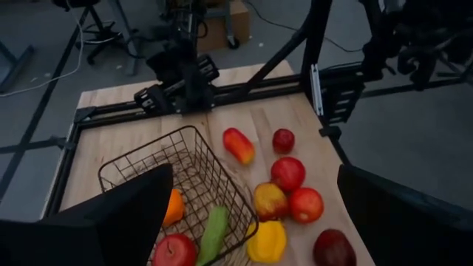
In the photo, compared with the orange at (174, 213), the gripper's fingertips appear higher.
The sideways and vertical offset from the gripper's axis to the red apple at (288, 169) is 10.3cm right and 20.3cm down.
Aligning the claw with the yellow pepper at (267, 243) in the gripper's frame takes 4.3cm right and 28.8cm down.
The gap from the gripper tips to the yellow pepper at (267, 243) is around 38.7cm.
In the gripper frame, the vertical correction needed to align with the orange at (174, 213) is 27.0cm down.
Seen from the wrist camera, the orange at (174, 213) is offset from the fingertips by 14.5cm left.
